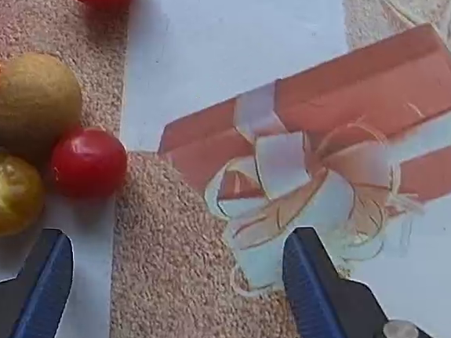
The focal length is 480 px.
**Moving sideways at a steady speed, the tan round fruit at [37, 102] would exit the picture quickest by heading which way, left or right?
A. left
B. right**
A

**Which way does the tan round fruit at [37, 102] travel if it's shoved outward, away from the photo's middle, left or right?
A. left
B. right**
A

**Is the horizontal gap from the smaller red tomato at [89, 158] to the left edge bigger than half the image width?
A. no
B. yes**
A

